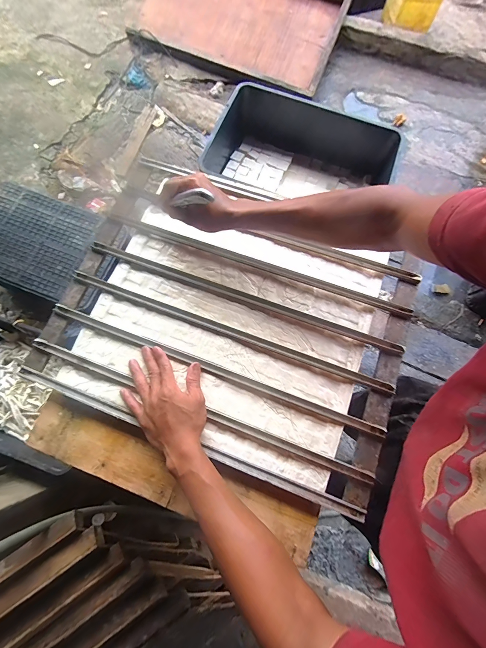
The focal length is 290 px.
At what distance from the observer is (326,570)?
1200mm

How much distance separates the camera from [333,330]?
495 mm

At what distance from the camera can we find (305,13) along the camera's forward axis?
1838 mm

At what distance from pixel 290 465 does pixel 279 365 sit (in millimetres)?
153

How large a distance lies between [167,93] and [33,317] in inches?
63.79

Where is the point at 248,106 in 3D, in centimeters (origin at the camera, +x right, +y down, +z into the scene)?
(2.3, -85.1, 113.2)

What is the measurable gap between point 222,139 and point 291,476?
124.4 cm

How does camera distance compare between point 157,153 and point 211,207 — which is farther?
point 157,153

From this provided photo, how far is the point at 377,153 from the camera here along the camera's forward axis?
3.729 feet

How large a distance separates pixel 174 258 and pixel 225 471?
38.4cm

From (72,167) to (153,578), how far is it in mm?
2012

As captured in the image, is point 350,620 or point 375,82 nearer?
point 350,620

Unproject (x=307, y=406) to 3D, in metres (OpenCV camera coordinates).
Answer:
(0.102, 0.131, 0.458)

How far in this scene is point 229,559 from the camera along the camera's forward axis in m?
0.330

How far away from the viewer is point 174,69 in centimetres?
192.5

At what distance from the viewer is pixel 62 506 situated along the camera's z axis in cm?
103.1

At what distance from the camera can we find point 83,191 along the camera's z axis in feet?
5.479

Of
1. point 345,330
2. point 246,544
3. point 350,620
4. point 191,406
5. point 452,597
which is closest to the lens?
point 452,597

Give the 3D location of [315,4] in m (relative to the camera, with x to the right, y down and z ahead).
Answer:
(0.472, -2.071, 1.874)

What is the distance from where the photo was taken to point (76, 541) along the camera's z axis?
26.80 inches

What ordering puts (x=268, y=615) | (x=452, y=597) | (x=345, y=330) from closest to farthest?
(x=452, y=597)
(x=268, y=615)
(x=345, y=330)

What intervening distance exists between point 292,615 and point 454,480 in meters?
0.209
